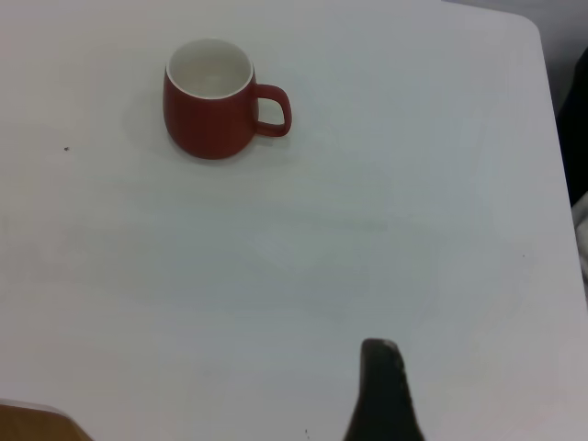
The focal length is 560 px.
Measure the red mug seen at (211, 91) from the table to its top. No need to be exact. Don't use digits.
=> Eight centimetres.
